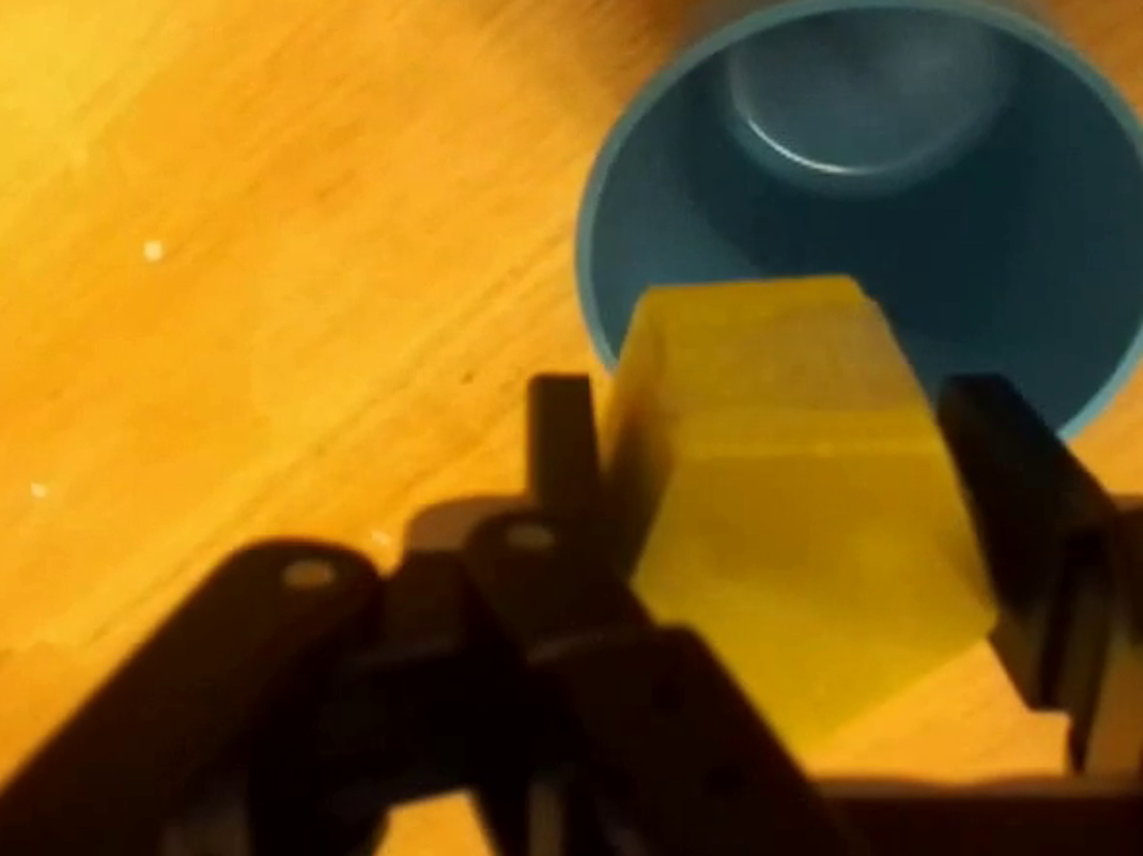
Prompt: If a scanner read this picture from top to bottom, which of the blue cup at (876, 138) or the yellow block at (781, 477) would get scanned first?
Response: The blue cup

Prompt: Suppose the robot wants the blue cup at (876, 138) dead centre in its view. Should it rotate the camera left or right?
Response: Right

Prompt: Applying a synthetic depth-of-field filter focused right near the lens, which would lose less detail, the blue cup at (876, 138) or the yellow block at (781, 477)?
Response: The yellow block

